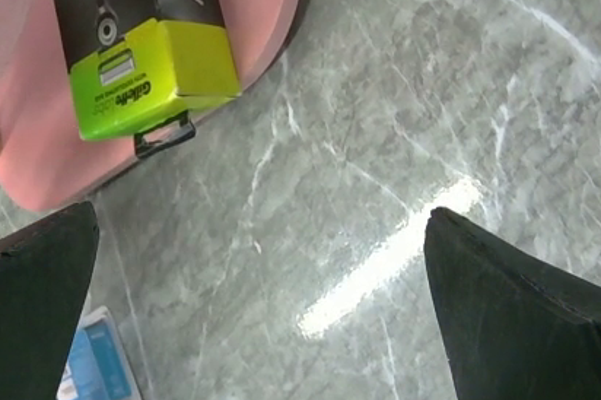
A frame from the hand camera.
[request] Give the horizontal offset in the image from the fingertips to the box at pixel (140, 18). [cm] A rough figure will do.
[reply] 7 centimetres to the left
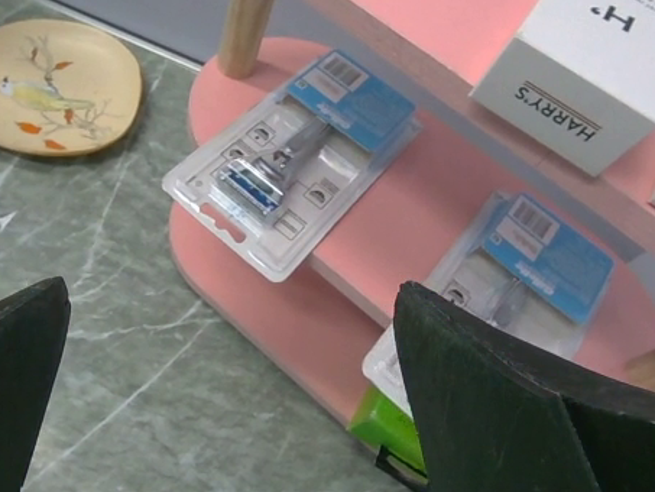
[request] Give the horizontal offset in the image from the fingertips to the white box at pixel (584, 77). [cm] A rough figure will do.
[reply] 12 centimetres to the right
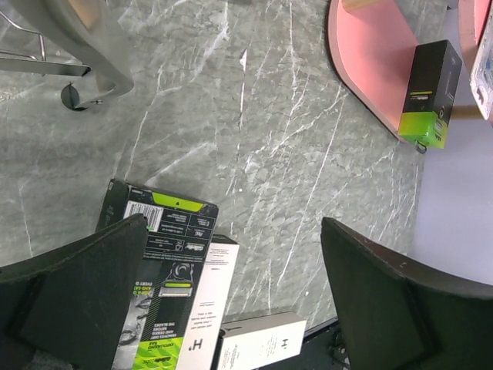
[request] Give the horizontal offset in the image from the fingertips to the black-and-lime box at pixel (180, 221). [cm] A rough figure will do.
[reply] 6 centimetres to the left
